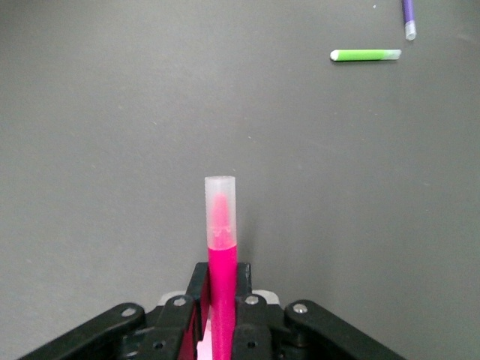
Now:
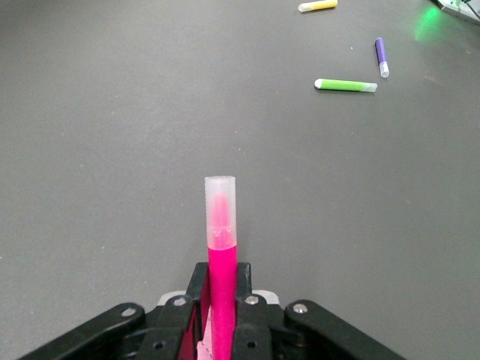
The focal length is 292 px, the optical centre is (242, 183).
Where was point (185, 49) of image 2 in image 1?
[190, 26]
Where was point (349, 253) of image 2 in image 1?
[361, 242]
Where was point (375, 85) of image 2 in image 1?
[398, 52]
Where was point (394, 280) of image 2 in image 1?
[406, 267]
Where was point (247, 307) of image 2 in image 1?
on the gripper
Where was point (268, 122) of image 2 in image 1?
[280, 105]
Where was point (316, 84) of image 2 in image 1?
[332, 56]
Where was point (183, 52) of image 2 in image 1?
[188, 31]
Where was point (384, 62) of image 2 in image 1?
[411, 22]
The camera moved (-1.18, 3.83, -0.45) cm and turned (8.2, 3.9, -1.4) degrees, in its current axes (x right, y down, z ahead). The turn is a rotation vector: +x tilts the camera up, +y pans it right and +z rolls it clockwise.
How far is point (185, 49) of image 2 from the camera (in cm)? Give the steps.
Match in image 1: (190, 26)
Lens distortion: small
With the camera's turn undone = (190, 26) rotated by (-8.2, -3.9, 1.4) degrees = (176, 73)
Shift in y = 73 - 49 = 24 px
Pixels from centre = 73 - 183 = -110 px
Depth = (focal length * move down - pixels from centre * move ahead) / shift = (292 * 3.83 - (-110) * (-0.45)) / 24 = (1118.36 - 49.5) / 24 = 1068.86 / 24 = 44.5 cm
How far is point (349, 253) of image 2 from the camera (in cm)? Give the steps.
Match in image 1: (361, 242)
Lens distortion: small
With the camera's turn undone = (361, 242) rotated by (-8.2, -3.9, 1.4) degrees = (341, 288)
Shift in y = 288 - 253 = 35 px
Pixels from centre = 288 - 183 = 105 px
Depth = (focal length * move down - pixels from centre * move ahead) / shift = (292 * 3.83 - 105 * (-0.45)) / 35 = (1118.36 - (-47.25)) / 35 = 1165.61 / 35 = 33.3 cm
